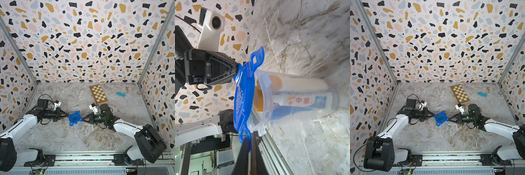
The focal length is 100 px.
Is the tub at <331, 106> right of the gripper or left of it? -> Right
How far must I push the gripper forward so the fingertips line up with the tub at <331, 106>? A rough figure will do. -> 7 centimetres
